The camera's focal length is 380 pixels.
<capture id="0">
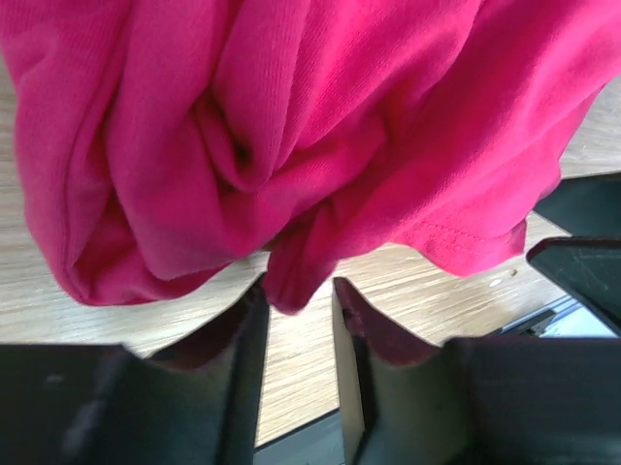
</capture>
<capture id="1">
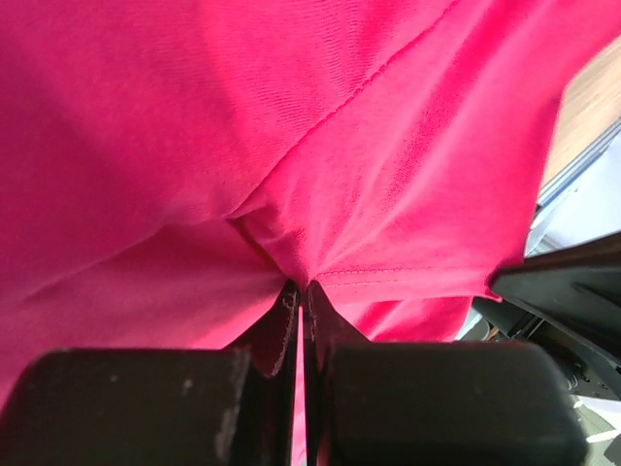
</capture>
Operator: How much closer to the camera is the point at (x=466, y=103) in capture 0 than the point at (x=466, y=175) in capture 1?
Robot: 6.5 centimeters
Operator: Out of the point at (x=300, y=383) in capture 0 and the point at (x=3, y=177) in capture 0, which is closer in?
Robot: the point at (x=3, y=177) in capture 0
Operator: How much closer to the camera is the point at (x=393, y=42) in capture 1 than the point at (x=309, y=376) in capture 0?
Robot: 12.6 centimeters
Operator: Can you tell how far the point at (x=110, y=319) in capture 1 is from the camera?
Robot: 9.6 centimeters
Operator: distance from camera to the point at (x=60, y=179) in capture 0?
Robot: 8.0 centimeters
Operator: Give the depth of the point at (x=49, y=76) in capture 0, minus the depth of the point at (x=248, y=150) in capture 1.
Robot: -2.6 centimeters
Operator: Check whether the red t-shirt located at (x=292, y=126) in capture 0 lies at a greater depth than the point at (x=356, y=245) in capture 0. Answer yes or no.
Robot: no
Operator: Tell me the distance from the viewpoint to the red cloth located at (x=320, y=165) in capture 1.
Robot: 11.6 centimeters
